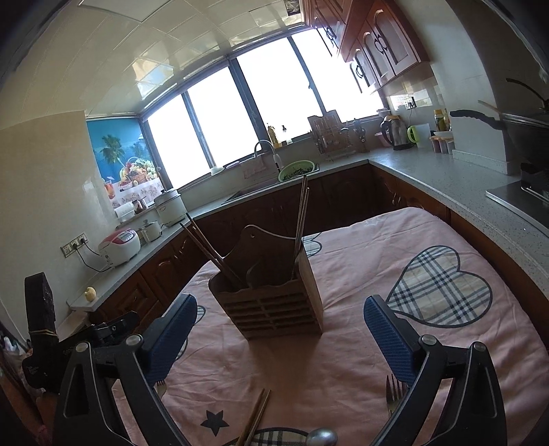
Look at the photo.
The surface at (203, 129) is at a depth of 2.07 meters.
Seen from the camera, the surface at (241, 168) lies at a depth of 2.02 meters.
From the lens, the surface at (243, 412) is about 0.22 meters away.
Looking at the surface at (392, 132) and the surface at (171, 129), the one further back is the surface at (171, 129).
